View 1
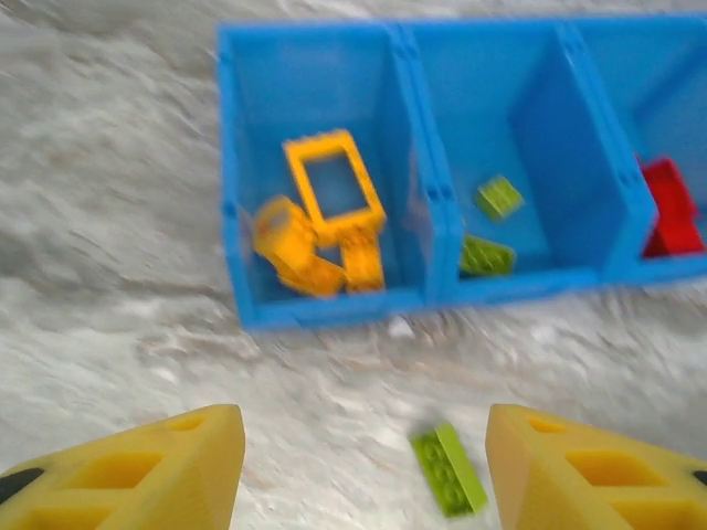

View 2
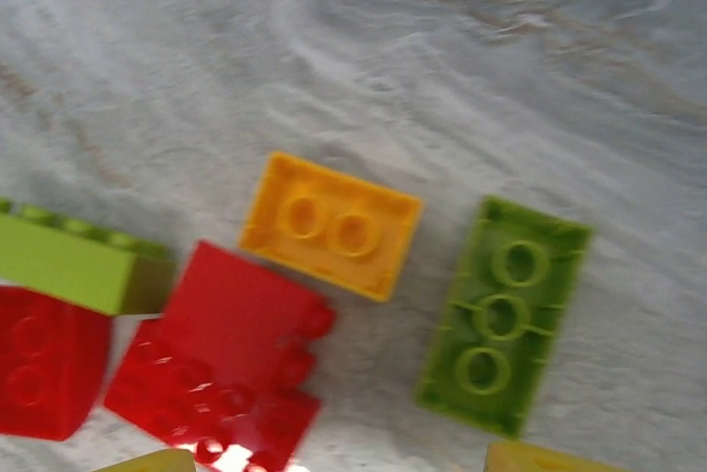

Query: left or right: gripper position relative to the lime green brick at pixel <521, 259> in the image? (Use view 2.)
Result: Left.
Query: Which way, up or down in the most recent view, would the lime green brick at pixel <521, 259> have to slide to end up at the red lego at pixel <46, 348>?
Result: Down.
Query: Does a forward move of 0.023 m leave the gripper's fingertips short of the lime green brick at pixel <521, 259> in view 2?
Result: Yes.
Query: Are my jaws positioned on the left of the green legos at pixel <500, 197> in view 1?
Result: Yes.
